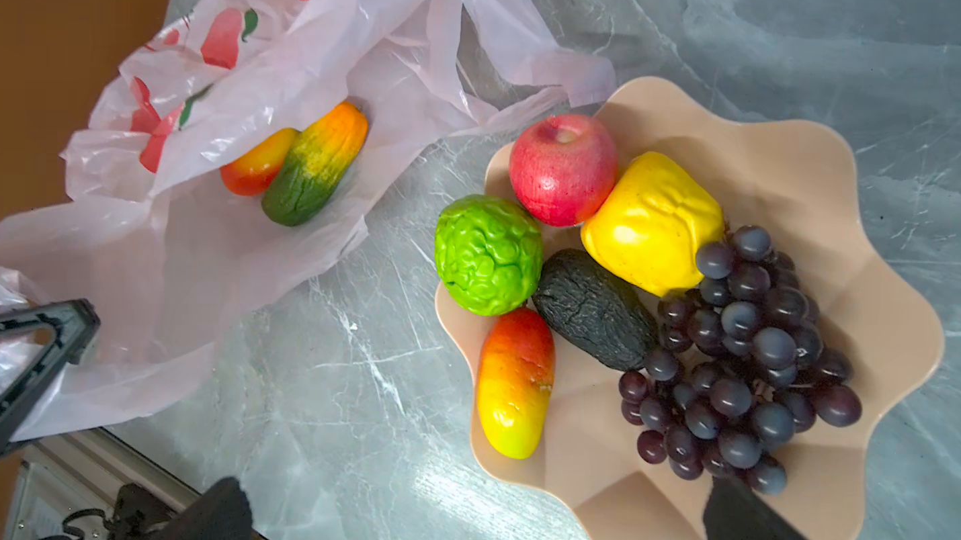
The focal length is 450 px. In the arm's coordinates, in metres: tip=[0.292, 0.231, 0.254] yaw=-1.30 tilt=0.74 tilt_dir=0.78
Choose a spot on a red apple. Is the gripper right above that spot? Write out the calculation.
Red apple: at (562, 152)
Where the gripper would land: (618, 376)
Offset right in the picture ≈ -0.012 m
Offset up in the picture ≈ 0.118 m
Picture right, in the arm's axes = (cos(yaw), sin(yaw)) = (cos(-1.30), sin(-1.30)) = (0.267, -0.964)
Picture up, in the arm's axes = (-sin(yaw), cos(yaw)) = (0.964, 0.267)
Move = offset right × picture right + offset up × picture up = -0.012 × (0.267, -0.964) + 0.118 × (0.964, 0.267) = (0.111, 0.043) m
Target = tip + move = (0.292, 0.231) + (0.111, 0.043) = (0.403, 0.274) m
Distance to move = √(0.111² + 0.043²) = 0.119 m
Lined up (within 0.02 m)? 0.119 ≥ 0.02, so no
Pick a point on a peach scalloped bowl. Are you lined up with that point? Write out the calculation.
Peach scalloped bowl: at (777, 169)
Where the gripper would land: (618, 376)
Offset right in the picture ≈ 0.095 m
Offset up in the picture ≈ 0.111 m
Picture right, in the arm's axes = (cos(yaw), sin(yaw)) = (cos(-1.30), sin(-1.30)) = (0.267, -0.964)
Picture up, in the arm's axes = (-sin(yaw), cos(yaw)) = (0.964, 0.267)
Move = offset right × picture right + offset up × picture up = 0.095 × (0.267, -0.964) + 0.111 × (0.964, 0.267) = (0.132, -0.062) m
Target = tip + move = (0.292, 0.231) + (0.132, -0.062) = (0.424, 0.169) m
Distance to move = √(0.132² + (-0.062)²) = 0.146 m
Lined up (within 0.02 m)? 0.146 ≥ 0.02, so no
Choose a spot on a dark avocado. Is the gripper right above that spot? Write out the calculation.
Dark avocado: at (589, 307)
Where the gripper would land: (618, 376)
Offset right in the picture ≈ -0.009 m
Offset up in the picture ≈ 0.042 m
Picture right, in the arm's axes = (cos(yaw), sin(yaw)) = (cos(-1.30), sin(-1.30)) = (0.267, -0.964)
Picture up, in the arm's axes = (-sin(yaw), cos(yaw)) = (0.964, 0.267)
Move = offset right × picture right + offset up × picture up = -0.009 × (0.267, -0.964) + 0.042 × (0.964, 0.267) = (0.038, 0.020) m
Target = tip + move = (0.292, 0.231) + (0.038, 0.020) = (0.330, 0.251) m
Distance to move = √(0.038² + 0.020²) = 0.043 m
Lined up (within 0.02 m)? 0.043 ≥ 0.02, so no
